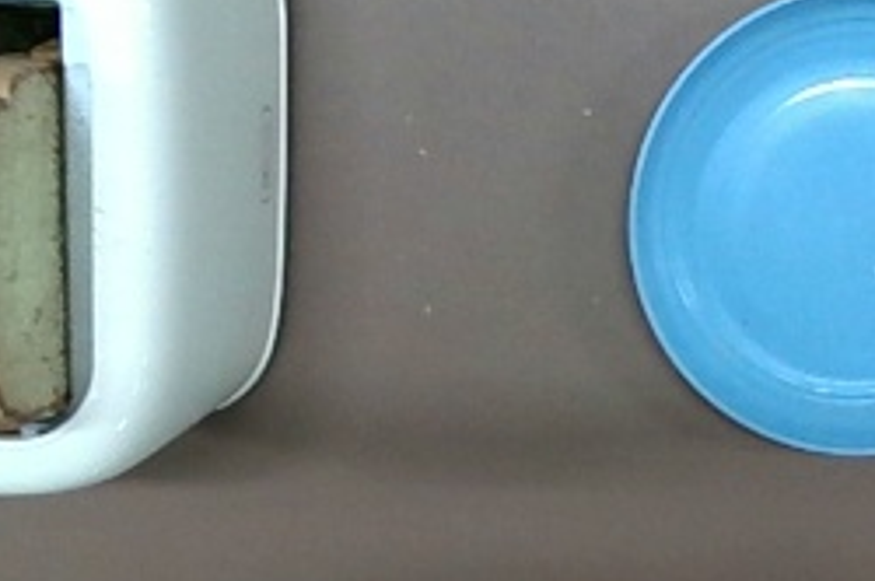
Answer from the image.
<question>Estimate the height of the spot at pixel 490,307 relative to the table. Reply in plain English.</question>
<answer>Its height is 0.0 cm.</answer>
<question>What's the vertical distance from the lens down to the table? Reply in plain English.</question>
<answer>The camera is at 58.9 cm.</answer>
